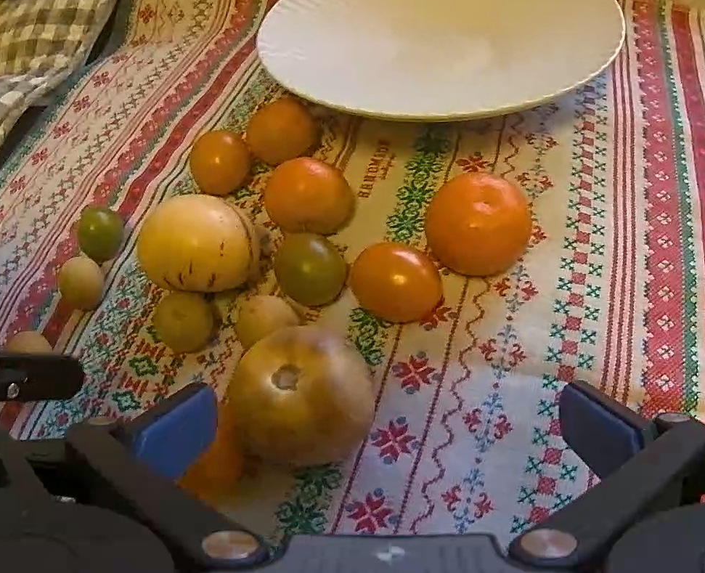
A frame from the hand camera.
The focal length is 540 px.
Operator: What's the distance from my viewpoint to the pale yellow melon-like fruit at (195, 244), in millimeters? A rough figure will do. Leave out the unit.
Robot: 214
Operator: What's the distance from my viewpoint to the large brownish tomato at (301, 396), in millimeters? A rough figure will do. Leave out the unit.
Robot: 173
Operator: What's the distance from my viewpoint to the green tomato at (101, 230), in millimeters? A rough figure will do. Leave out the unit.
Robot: 265
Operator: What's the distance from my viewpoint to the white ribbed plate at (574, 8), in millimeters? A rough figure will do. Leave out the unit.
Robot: 279
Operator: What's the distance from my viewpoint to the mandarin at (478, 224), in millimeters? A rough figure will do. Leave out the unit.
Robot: 205
